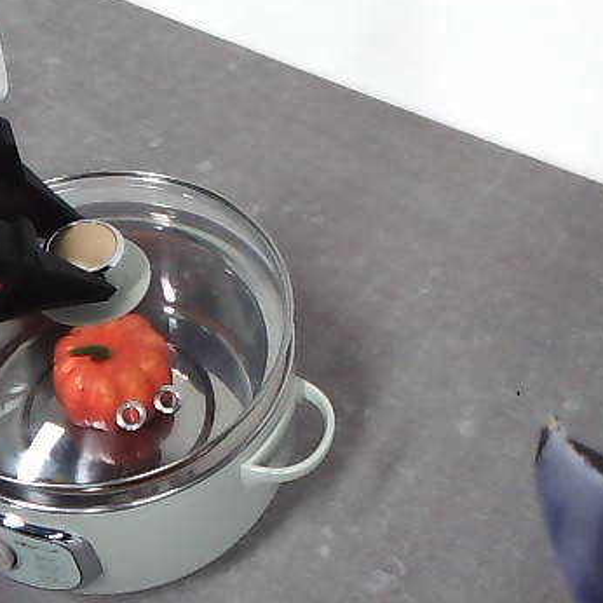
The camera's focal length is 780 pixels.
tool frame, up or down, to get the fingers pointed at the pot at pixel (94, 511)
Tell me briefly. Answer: Move down.
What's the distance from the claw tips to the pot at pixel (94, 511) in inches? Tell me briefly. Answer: 12.0 inches from the fingertips.
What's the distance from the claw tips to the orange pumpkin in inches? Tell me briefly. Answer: 15.3 inches from the fingertips.
